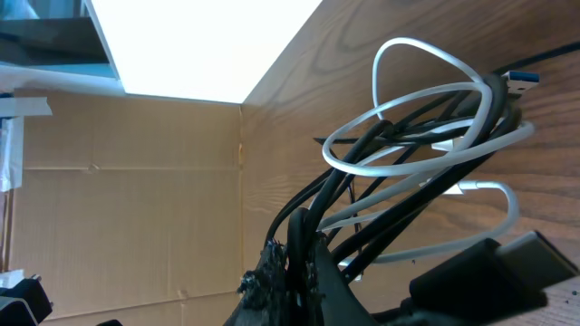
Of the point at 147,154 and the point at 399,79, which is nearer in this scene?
the point at 399,79

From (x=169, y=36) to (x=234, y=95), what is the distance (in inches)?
13.06

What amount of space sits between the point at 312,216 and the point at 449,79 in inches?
8.99

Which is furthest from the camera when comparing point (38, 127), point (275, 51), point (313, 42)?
point (38, 127)

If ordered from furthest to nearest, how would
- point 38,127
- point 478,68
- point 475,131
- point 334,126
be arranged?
point 38,127 → point 334,126 → point 478,68 → point 475,131

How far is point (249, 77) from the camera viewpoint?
2.536 feet

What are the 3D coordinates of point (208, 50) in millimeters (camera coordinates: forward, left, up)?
(634, 170, 241)

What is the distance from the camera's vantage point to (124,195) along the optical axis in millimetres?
824

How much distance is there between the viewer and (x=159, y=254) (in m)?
0.841

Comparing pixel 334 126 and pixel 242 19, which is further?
pixel 242 19

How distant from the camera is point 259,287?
0.230 ft

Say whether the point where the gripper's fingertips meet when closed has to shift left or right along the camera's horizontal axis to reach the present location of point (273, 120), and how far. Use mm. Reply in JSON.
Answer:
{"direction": "left", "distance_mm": 32}

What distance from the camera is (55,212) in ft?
2.513

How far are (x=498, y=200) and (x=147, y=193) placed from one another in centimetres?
84.6

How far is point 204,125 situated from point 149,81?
19.8cm

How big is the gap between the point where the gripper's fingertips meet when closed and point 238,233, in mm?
863

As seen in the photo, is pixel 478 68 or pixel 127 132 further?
pixel 127 132

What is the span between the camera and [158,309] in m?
0.827

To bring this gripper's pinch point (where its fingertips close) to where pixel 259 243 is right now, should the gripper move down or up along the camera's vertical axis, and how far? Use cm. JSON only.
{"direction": "down", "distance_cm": 17.5}

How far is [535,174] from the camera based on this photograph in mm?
193

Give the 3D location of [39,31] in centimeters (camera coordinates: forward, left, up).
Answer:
(71.5, 60.8, 32.0)

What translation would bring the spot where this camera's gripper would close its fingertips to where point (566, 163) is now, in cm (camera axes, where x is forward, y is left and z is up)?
(8.3, -17.1, 3.4)

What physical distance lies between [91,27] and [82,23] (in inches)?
0.72

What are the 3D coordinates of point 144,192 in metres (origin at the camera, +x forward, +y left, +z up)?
(0.842, 0.411, -0.089)

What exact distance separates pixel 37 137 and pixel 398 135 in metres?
0.953

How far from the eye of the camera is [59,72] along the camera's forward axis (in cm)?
76.5

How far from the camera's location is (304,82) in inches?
20.80
